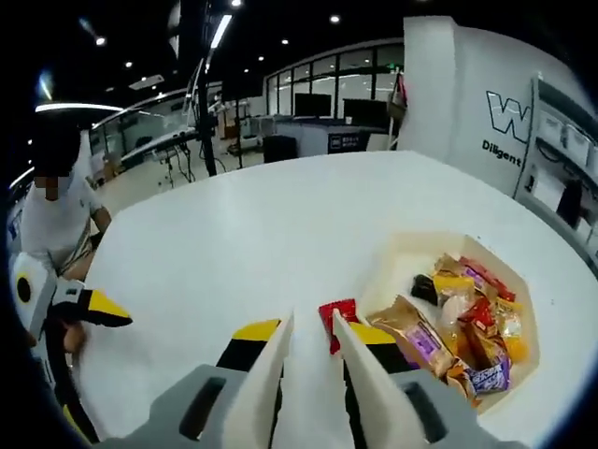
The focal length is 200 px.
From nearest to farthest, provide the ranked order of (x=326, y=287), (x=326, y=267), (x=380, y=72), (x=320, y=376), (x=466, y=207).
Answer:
1. (x=320, y=376)
2. (x=326, y=287)
3. (x=326, y=267)
4. (x=466, y=207)
5. (x=380, y=72)

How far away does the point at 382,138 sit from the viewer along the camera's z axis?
2.074 m

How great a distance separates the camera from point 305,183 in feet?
1.306

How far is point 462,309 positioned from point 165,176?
13.313 feet

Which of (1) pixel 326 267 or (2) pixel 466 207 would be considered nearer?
(1) pixel 326 267

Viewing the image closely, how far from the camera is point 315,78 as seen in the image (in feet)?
11.529

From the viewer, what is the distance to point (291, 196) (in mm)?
346

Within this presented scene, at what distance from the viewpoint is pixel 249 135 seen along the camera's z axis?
3.945 metres

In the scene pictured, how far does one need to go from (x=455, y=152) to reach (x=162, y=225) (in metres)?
2.626

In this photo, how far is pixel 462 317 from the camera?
0.111 meters

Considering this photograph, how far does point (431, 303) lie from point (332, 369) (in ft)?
0.343

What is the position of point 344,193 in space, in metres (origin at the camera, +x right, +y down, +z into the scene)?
(0.065, -0.078, 0.364)

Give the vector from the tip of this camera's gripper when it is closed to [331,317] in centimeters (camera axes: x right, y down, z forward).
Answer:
(0.6, 1.2, 2.2)

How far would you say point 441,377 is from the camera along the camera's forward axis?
0.283 feet

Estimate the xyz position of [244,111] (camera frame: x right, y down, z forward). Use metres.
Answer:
(-1.517, -2.836, 3.750)

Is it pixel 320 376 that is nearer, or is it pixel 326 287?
pixel 320 376

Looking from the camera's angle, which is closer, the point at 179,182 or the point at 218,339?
the point at 218,339

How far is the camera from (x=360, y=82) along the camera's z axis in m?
2.810

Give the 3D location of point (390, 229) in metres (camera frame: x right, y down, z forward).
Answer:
(0.115, -0.007, 0.268)

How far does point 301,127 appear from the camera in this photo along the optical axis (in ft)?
6.843

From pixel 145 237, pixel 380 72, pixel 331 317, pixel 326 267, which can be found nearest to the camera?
pixel 331 317

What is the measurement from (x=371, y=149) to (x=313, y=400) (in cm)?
239.5

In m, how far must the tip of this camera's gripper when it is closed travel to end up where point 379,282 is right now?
0.070

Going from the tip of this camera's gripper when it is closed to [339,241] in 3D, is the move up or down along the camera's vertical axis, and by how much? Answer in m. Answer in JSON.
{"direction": "up", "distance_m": 0.046}

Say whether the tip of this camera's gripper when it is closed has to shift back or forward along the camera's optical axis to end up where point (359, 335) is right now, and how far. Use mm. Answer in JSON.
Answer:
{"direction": "back", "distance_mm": 41}

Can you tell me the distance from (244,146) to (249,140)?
6.16 inches

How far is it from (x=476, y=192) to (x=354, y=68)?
3819 millimetres
